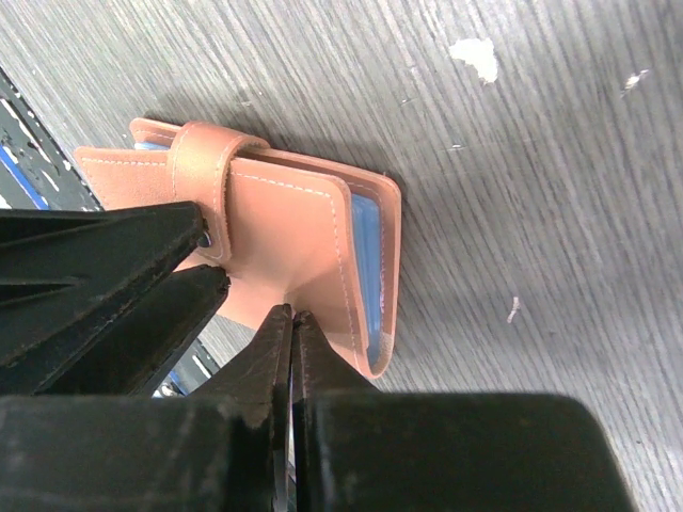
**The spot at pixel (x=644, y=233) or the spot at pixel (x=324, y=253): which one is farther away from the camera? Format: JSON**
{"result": "spot at pixel (x=324, y=253)"}

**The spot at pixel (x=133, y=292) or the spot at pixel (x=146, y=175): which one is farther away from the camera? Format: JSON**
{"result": "spot at pixel (x=146, y=175)"}

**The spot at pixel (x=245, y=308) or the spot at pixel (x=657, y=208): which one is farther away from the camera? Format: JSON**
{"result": "spot at pixel (x=245, y=308)"}

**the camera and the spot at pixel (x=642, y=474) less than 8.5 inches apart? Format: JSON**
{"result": true}

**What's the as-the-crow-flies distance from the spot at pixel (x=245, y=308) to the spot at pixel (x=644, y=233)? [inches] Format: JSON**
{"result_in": 4.6}

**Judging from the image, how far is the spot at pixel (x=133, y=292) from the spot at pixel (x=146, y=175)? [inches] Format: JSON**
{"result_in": 1.7}

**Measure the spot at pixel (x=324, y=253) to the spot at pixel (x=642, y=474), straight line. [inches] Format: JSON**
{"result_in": 4.3}

